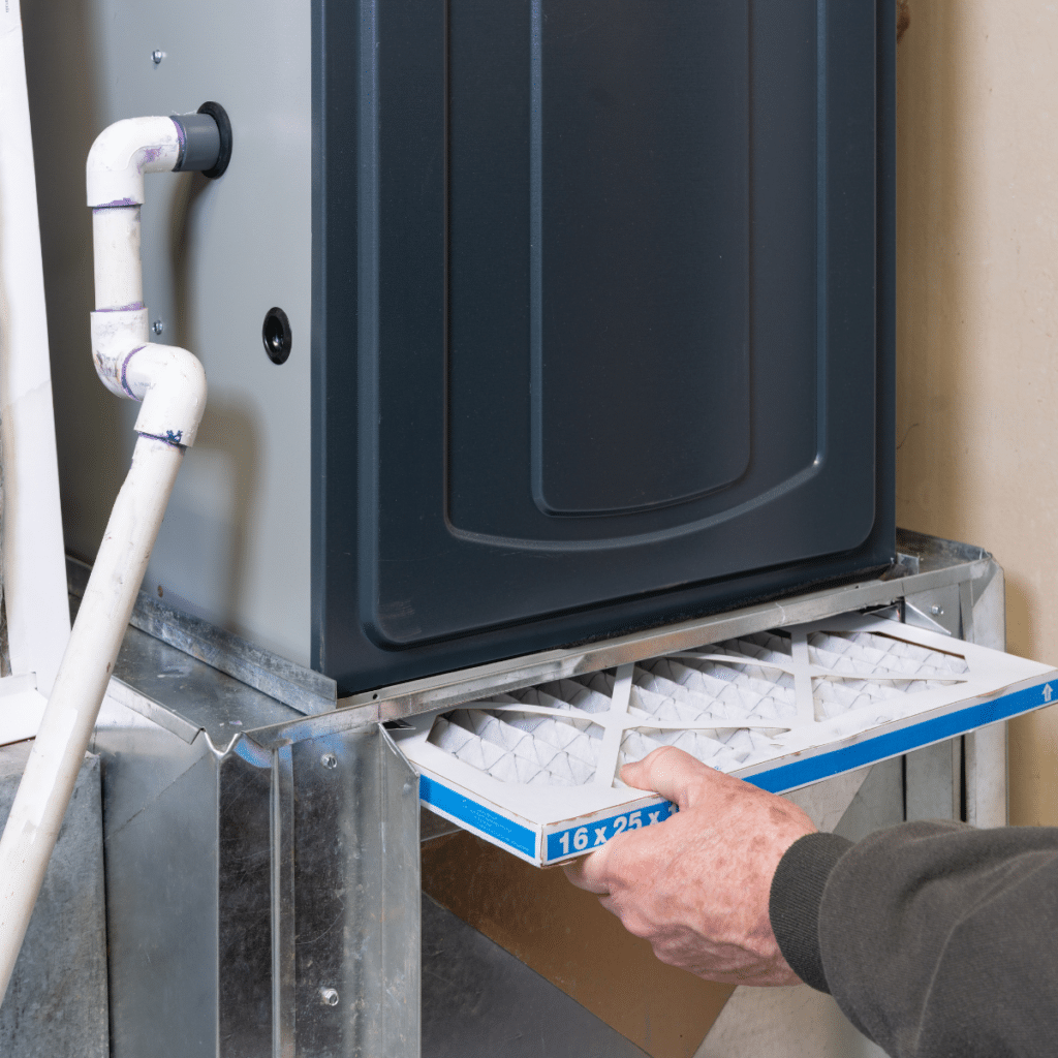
The rubber grommet on furnace at column 224, row 137, length end to end? -> roughly 0.043 m
Compute the depth of the shirt cuff in camera coordinates. -> roughly 0.944 m
How far away does the rubber grommet on furnace at column 224, row 137 sit from the point where this was shot? -> roughly 1.069 m
